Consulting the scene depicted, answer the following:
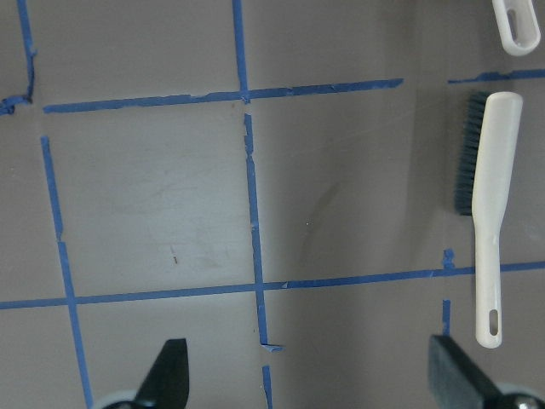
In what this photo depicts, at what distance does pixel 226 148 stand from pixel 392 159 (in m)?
0.200

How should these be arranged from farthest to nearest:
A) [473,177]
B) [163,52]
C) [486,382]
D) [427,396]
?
1. [427,396]
2. [473,177]
3. [163,52]
4. [486,382]

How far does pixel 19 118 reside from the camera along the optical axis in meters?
0.460

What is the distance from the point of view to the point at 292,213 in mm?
486

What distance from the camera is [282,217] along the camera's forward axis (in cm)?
48.7

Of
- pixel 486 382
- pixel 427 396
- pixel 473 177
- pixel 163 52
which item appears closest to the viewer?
pixel 486 382

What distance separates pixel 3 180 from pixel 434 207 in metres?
0.524

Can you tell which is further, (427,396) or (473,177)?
(427,396)

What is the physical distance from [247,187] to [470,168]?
272 mm

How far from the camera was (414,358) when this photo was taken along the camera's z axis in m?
0.528

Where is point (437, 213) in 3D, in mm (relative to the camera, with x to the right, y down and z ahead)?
(201, 9, 489)

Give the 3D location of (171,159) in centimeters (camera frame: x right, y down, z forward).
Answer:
(-12.3, -5.5, 47.1)

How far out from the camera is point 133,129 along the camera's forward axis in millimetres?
464

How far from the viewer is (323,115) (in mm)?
465

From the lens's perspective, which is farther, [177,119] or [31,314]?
[31,314]

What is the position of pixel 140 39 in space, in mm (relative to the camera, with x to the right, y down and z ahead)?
(-152, -188, 446)

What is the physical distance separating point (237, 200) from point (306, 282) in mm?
137

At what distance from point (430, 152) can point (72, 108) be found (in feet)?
1.394

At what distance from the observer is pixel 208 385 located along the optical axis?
1.739ft

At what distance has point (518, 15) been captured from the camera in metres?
0.375

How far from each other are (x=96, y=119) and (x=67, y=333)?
0.913 feet

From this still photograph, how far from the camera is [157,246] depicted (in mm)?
492

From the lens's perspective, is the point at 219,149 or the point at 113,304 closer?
the point at 219,149
